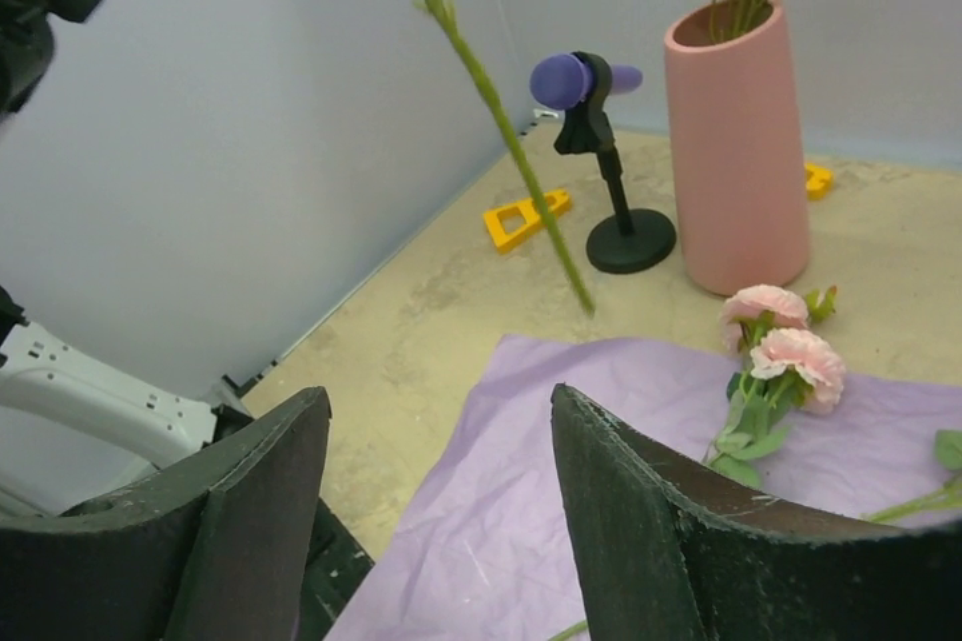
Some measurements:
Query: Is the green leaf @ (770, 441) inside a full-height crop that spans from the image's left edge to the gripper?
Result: no
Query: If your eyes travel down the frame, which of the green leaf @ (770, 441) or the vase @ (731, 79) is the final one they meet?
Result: the green leaf
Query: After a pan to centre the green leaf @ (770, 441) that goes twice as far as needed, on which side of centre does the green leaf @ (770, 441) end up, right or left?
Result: left
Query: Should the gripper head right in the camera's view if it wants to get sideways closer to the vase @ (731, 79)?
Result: yes
